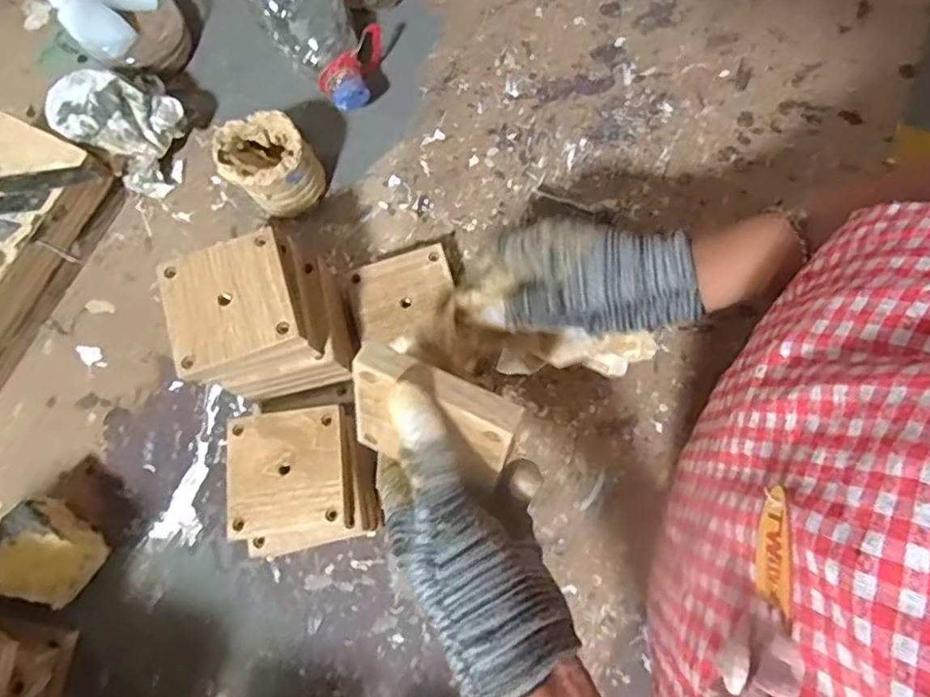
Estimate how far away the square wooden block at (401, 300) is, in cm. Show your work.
Opposite edges: (354, 312), (453, 277)
True span ≈ 8.3 cm
Span in pixels = √((453 − 354)² + (312 − 277)²) = 105 px
Focal length ≈ 650 px
Depth = focal length × true span ÷ span in pixels = 650 × 8.3 ÷ 105 = 51.4 cm
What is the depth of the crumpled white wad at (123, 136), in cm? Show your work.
Opposite edges: (56, 81), (182, 181)
True span ≈ 13.8 cm
Span in pixels = √((182 − 56)² + (181 − 81)²) = 161 px
Depth = focal length × true span ÷ span in pixels = 650 × 13.8 ÷ 161 = 55.7 cm
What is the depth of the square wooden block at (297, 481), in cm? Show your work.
Opposite edges: (291, 410), (291, 532)
True span ≈ 8.4 cm
Span in pixels = 532 − 410 = 122 px
Depth = focal length × true span ÷ span in pixels = 650 × 8.4 ÷ 122 = 44.8 cm
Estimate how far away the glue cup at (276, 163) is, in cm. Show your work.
Opposite edges: (232, 119), (301, 213)
True span ≈ 9.7 cm
Span in pixels = √((301 − 232)² + (213 − 119)²) = 117 px
Depth = focal length × true span ÷ span in pixels = 650 × 9.7 ÷ 117 = 53.9 cm
